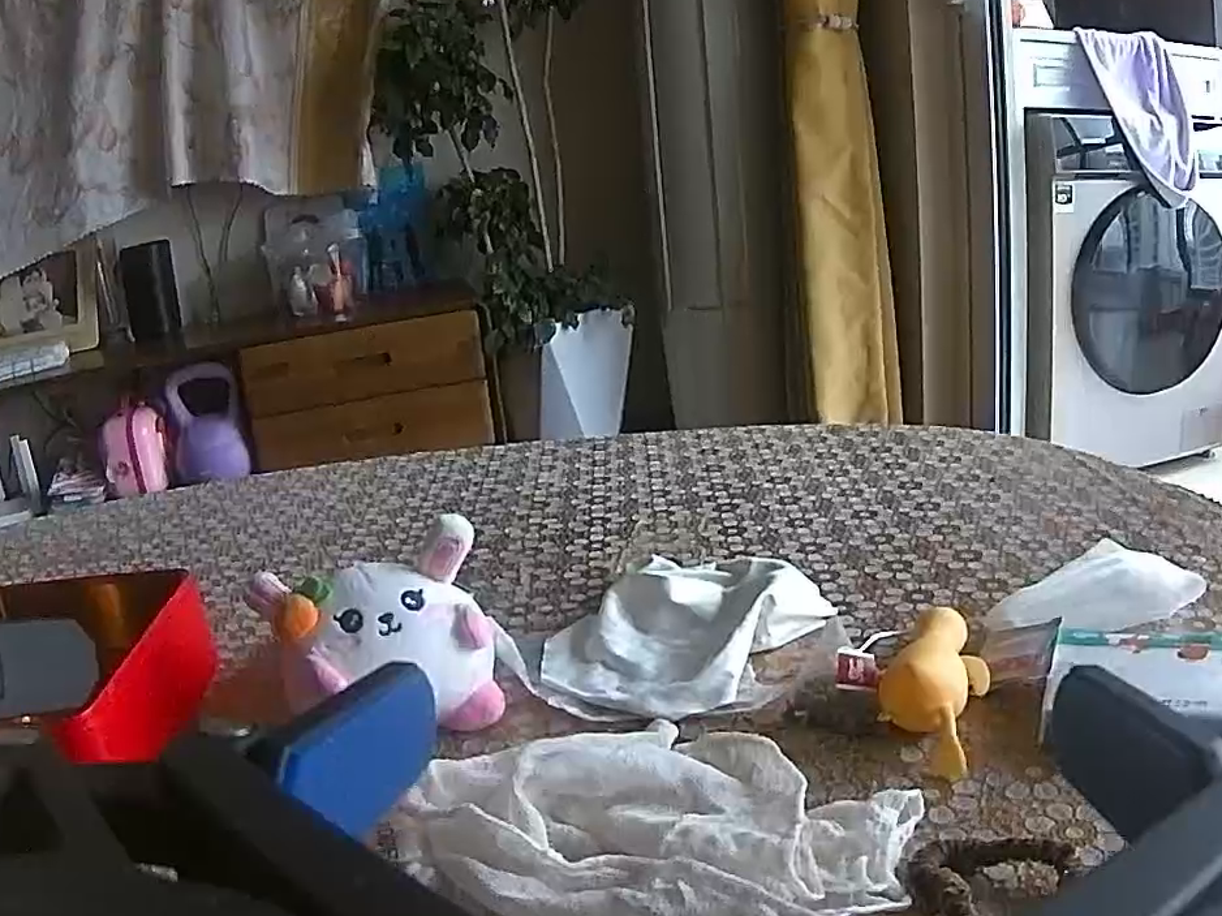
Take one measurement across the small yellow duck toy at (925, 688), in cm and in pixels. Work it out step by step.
Actual span ≈ 4.4 cm
Edges: (879, 677), (970, 699)
Span in the image = sqrt((970 - 879)^2 + (699 - 677)^2) = 94 px
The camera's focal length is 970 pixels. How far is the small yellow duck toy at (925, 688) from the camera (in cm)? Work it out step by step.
Depth = focal length * actual span / span in the image = 970 * 4.4 / 94 = 45.4 cm
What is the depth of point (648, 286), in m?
2.13
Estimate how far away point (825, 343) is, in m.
1.86
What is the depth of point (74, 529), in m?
0.76
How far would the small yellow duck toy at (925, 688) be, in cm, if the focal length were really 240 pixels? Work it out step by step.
Depth = focal length * actual span / span in the image = 240 * 4.4 / 94 = 11.2 cm
